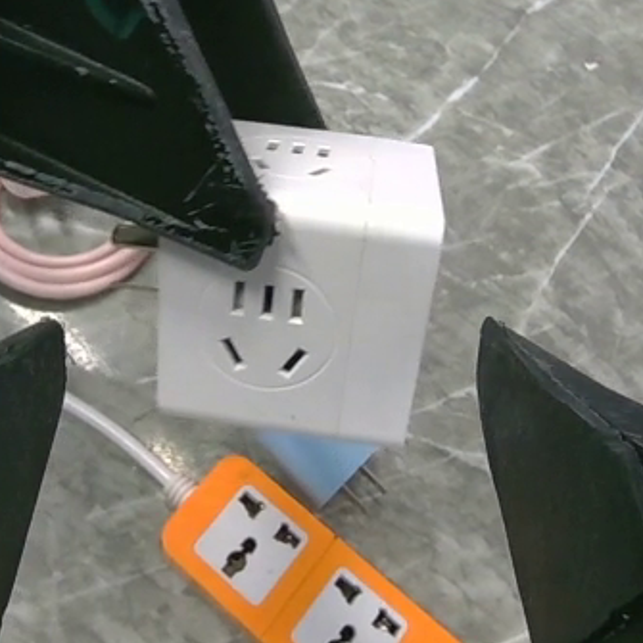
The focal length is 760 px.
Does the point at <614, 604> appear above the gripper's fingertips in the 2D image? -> no
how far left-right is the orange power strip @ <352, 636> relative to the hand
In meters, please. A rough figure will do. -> right: 0.03 meters
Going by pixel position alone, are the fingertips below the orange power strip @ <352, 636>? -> no
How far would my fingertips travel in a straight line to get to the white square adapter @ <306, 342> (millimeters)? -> roughly 14 millimeters
